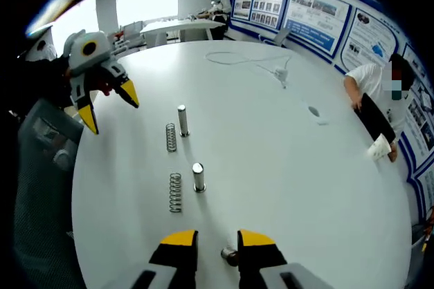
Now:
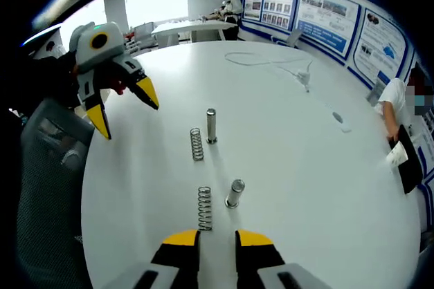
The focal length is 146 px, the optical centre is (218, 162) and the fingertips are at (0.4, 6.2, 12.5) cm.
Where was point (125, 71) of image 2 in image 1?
[111, 75]
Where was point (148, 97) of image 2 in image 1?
[130, 97]
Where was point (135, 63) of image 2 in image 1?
[120, 68]
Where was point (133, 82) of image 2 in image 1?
[118, 85]
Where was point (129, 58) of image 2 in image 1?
[115, 63]
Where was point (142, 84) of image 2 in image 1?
[125, 87]
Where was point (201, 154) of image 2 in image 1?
[175, 146]
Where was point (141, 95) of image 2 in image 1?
[124, 95]
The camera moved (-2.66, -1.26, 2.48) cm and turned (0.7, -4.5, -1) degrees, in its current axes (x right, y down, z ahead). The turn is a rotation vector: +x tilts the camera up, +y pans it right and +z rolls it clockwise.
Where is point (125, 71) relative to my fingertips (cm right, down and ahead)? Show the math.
In image 1: (111, 75)
Lens distortion: too large to triangulate
Estimated depth ≈ 14.0 cm
Right of the camera ≈ -12.7 cm
Down from the camera ≈ -12.4 cm
Offset = (right, down, depth) - fingertips = (-12.7, -12.4, 14.0) - (0.4, 6.2, 12.5) = (-13.1, -18.6, 1.5) cm
Between the fingers? no
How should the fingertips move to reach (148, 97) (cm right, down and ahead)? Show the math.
In image 1: (130, 97)
Lens distortion: too large to triangulate
Estimated depth ≈ 14.9 cm
Right of the camera ≈ -8.4 cm
Down from the camera ≈ -7.9 cm
Offset = (right, down, depth) - fingertips = (-8.4, -7.9, 14.9) - (0.4, 6.2, 12.5) = (-8.8, -14.1, 2.4) cm
Between the fingers? no
